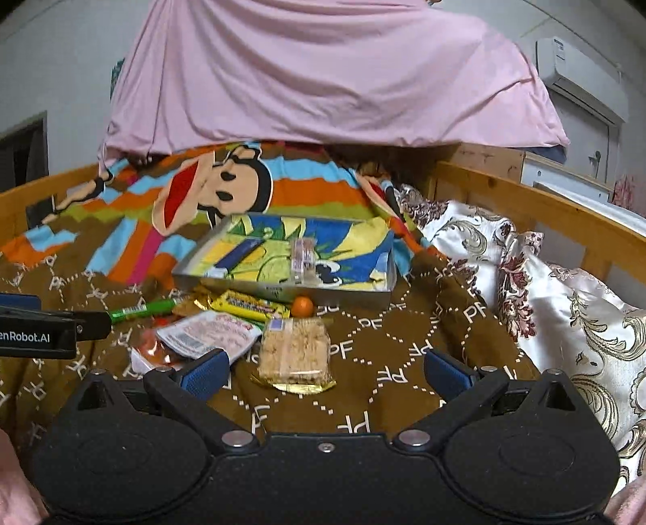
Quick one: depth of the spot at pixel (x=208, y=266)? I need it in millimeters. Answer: About 533 mm from the camera.
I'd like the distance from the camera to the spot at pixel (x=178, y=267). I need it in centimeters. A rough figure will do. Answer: It's about 48 cm away.
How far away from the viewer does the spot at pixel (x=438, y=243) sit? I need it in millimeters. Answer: About 532 mm from the camera.
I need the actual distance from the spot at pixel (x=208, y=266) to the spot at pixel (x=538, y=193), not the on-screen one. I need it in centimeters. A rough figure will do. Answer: roughly 62 cm
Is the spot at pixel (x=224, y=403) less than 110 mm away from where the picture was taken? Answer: no
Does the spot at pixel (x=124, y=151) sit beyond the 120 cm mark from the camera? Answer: no
